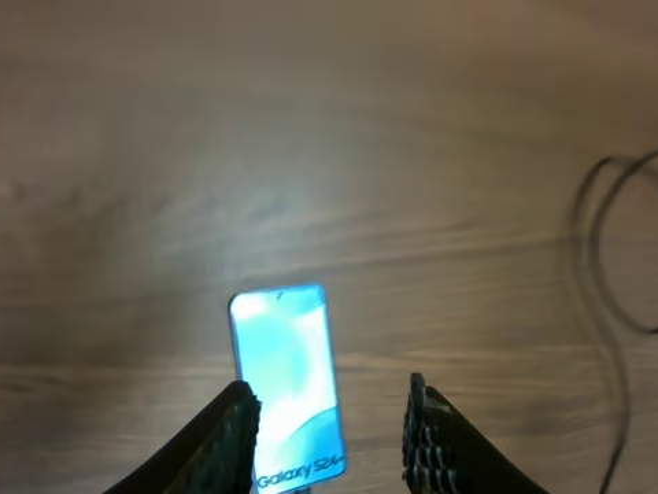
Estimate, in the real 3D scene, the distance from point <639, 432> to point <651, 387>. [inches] 2.1 in
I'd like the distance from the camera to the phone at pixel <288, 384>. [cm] 35.0 cm
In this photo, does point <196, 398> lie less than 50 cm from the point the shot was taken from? yes
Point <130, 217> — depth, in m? 0.323 m
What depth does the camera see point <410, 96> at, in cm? 40.6 cm
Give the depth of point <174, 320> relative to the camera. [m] 0.330 m
